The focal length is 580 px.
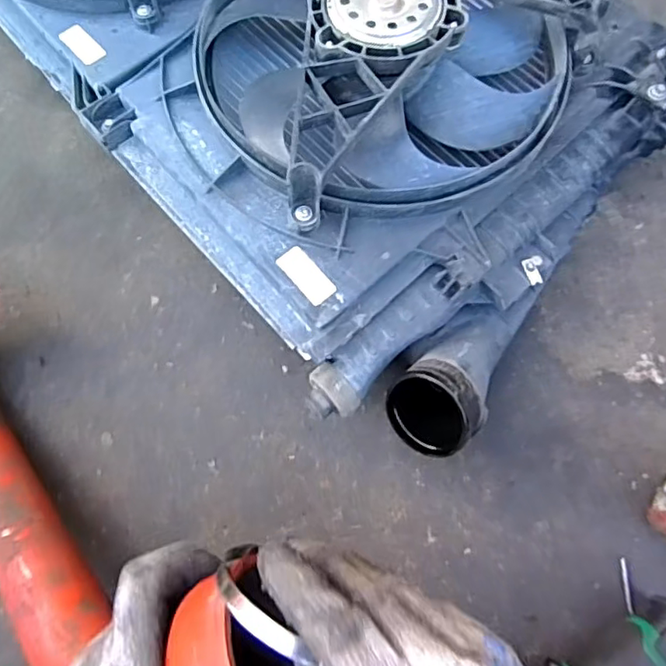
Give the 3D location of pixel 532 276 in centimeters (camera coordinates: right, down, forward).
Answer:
(18.2, -5.6, 54.8)

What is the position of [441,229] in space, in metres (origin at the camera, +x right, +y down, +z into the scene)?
(0.094, -0.093, 0.512)

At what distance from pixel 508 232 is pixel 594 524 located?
27.9cm

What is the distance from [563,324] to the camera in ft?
2.060

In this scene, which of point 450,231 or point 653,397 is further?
point 653,397

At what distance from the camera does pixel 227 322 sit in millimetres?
608

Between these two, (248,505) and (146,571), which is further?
(248,505)

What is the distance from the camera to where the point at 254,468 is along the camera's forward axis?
22.60 inches

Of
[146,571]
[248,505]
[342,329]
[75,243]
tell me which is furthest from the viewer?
[75,243]

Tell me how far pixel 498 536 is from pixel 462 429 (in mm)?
159

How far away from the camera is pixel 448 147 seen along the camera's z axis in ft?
1.711

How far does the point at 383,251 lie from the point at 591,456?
29.2cm

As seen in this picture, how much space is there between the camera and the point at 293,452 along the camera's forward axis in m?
0.579

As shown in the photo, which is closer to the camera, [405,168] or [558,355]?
[405,168]

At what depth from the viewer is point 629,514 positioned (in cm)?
58.3

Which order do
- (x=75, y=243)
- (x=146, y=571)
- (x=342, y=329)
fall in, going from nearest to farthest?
1. (x=146, y=571)
2. (x=342, y=329)
3. (x=75, y=243)

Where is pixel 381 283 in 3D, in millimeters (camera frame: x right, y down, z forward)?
(40, -45, 500)

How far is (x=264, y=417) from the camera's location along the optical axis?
586 mm

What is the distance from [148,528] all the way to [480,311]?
372mm

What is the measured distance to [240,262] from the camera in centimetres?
51.1

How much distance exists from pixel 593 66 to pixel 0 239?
25.54 inches

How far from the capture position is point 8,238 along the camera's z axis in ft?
2.033

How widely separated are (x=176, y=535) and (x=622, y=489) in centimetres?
41.6
